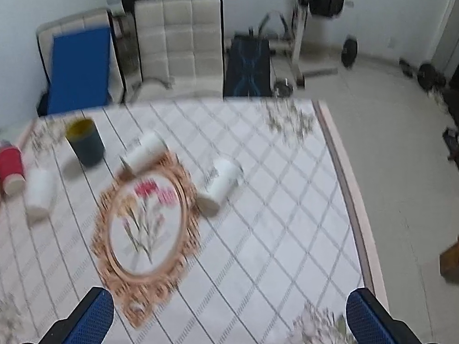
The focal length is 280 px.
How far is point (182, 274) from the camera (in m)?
0.475
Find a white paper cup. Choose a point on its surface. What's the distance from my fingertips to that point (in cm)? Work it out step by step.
Where the fingertips would meet: pixel (231, 285), depth ≈ 12.9 cm
White paper cup: pixel (225, 175), depth ≈ 51.7 cm
Forward = object depth − fingertip depth = 51.7 − 12.9 = 38.8 cm
Right of the fingertips ≈ -0.8 cm
Down from the fingertips ≈ -9.5 cm
Straight-line distance = √(forward² + right² + down²) = √(38.8² + (-0.8)² + (-9.5)²) = 40.0 cm
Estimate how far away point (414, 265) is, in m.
1.252
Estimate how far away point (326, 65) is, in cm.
223.2
